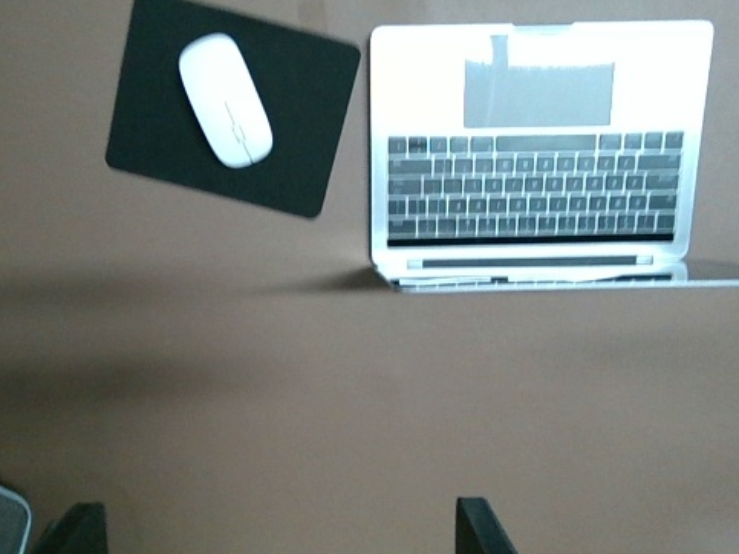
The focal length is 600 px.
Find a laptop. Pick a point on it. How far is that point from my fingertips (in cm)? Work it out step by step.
Where the fingertips would meet: pixel (284, 514), depth ≈ 16.4 cm
Laptop: pixel (536, 149), depth ≈ 53.9 cm
Ahead = object depth − fingertip depth = 53.9 − 16.4 = 37.5 cm
Right of the fingertips ≈ 20.6 cm
Down from the fingertips ≈ -19.0 cm
Distance = √(ahead² + right² + down²) = √(37.5² + 20.6² + (-19.0)²) = 46.8 cm
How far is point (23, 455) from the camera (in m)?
0.612
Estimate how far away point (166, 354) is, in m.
0.589
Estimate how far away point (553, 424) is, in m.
0.605
